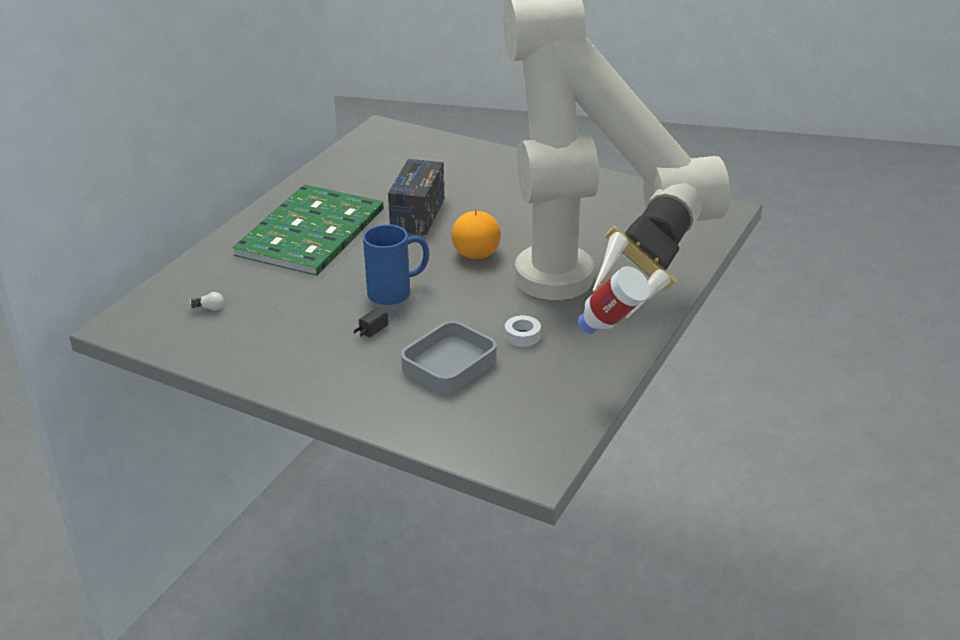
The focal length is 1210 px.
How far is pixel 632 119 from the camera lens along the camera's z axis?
1758 millimetres

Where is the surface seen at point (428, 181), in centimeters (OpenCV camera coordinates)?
(-8.7, -23.3, 203.5)

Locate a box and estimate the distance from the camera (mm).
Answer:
(417, 195), 1995 mm

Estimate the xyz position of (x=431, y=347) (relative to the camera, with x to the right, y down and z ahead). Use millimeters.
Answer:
(-71, 40, 1768)

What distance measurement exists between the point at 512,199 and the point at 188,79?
591mm

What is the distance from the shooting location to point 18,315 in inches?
72.49

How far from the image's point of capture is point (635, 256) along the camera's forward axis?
5.506 ft

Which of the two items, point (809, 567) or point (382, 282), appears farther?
point (809, 567)

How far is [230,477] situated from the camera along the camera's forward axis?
249.3 centimetres

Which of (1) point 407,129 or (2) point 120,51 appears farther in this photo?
(1) point 407,129

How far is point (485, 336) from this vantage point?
174.8 cm

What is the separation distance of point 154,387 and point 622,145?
0.975m

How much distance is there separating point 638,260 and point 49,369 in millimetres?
958

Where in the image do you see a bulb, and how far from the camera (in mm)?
[208,301], 1839 mm

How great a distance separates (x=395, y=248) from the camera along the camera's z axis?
1811mm

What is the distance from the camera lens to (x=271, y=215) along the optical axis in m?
2.063

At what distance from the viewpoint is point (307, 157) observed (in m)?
2.432

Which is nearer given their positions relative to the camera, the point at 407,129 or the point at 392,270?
the point at 392,270

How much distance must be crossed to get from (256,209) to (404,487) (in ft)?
2.602
